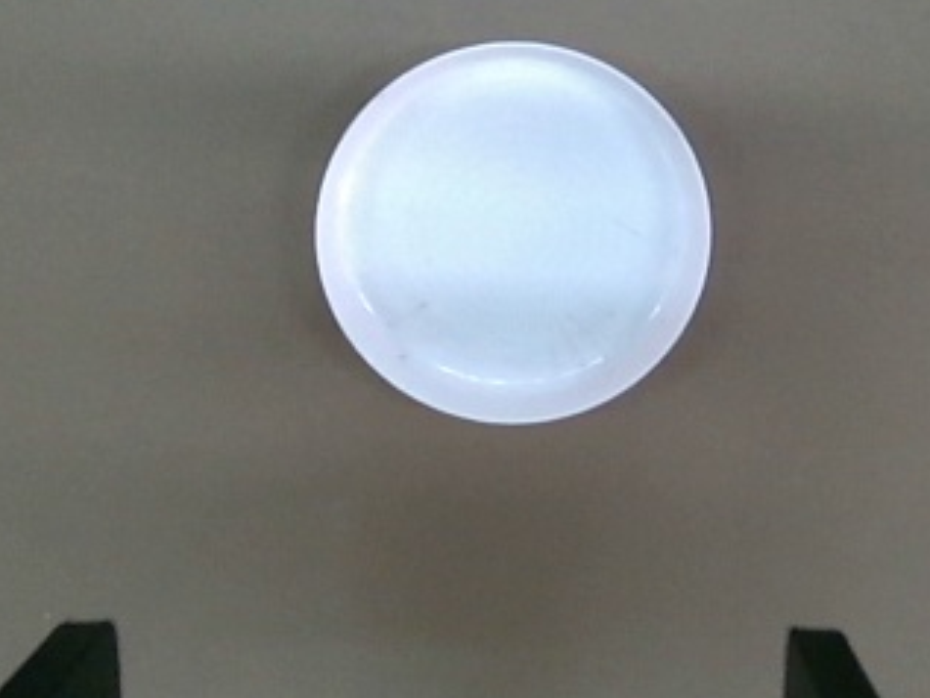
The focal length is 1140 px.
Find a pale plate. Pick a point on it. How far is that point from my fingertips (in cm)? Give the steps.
Where the fingertips would meet: pixel (463, 655), depth: about 16.4 cm
Pale plate: pixel (511, 233), depth: about 54.6 cm
Forward = object depth - fingertip depth = 54.6 - 16.4 = 38.2 cm
Right of the fingertips: about -0.2 cm
Down from the fingertips: about -6.4 cm
Total distance = sqrt(forward^2 + right^2 + down^2) = sqrt(38.2^2 + (-0.2)^2 + (-6.4)^2) = 38.7 cm
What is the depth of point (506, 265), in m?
0.550
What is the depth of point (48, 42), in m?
0.521
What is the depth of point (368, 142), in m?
0.529
